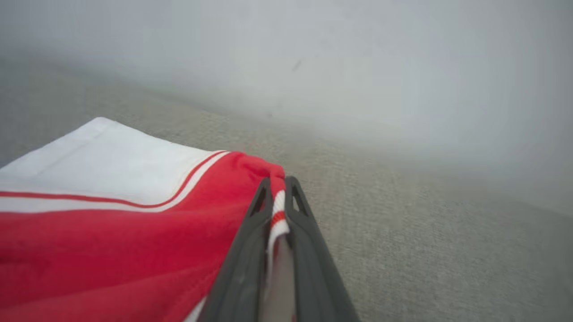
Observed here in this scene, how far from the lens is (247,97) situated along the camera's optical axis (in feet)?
0.924

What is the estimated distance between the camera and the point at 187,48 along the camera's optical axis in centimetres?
24.7

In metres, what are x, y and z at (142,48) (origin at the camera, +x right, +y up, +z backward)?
(-0.169, 0.133, -0.254)

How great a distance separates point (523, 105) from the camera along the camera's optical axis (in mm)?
228

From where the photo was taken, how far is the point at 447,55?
8.18 inches

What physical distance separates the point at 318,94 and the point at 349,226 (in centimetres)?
16.2

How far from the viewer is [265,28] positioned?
0.718 feet

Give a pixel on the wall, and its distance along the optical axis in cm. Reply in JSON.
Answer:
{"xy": [358, 67], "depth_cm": 23.2}

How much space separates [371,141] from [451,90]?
0.345ft

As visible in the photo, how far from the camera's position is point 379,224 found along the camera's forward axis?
174 millimetres

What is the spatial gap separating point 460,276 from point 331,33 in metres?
0.238

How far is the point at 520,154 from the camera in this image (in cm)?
27.4

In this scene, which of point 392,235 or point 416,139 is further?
point 416,139

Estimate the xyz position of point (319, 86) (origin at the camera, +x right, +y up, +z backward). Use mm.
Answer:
(40, 86, -255)

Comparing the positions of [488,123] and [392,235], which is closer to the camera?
[392,235]

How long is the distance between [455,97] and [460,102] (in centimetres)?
1.0

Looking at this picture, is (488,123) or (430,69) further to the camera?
(488,123)

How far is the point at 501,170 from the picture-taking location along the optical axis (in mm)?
297
